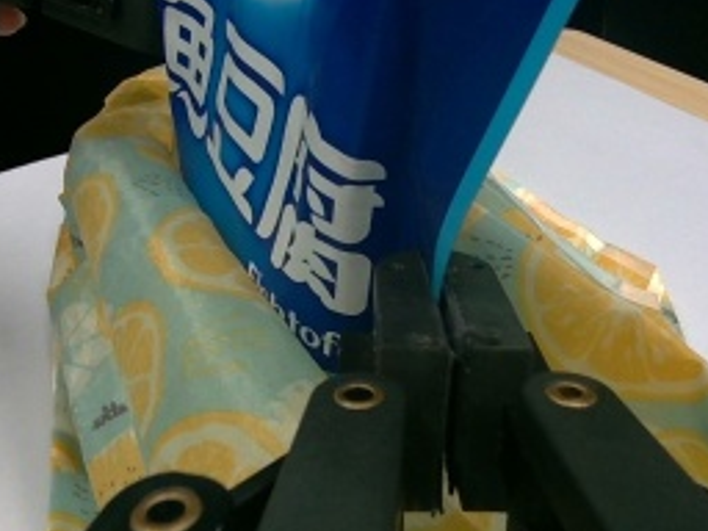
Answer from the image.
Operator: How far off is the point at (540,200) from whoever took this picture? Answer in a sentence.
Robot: The point at (540,200) sits about 345 mm away.
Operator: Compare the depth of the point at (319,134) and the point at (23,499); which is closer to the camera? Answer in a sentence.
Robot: That would be the point at (319,134).
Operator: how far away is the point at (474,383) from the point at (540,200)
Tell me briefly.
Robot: Looks like 290 mm.
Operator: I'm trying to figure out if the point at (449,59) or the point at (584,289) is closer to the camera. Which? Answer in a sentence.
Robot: The point at (449,59) is closer to the camera.
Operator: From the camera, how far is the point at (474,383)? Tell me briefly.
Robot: Approximately 75 mm.
